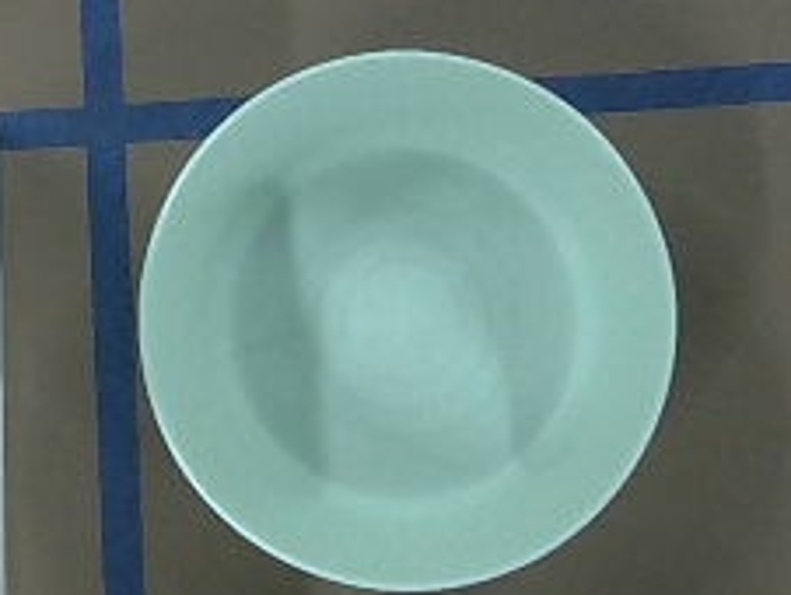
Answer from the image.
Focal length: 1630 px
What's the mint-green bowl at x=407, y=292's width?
Best guess: 120 mm.
